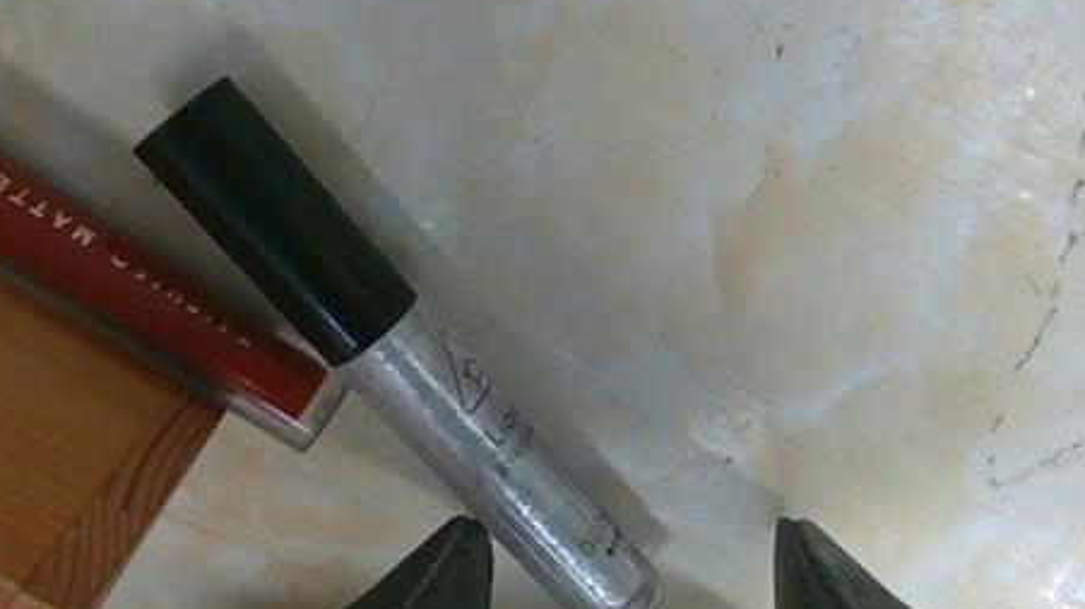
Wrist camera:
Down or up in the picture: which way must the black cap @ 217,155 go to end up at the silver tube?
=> down
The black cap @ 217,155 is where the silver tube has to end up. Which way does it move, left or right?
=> left
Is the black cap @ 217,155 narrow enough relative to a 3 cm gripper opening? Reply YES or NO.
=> YES
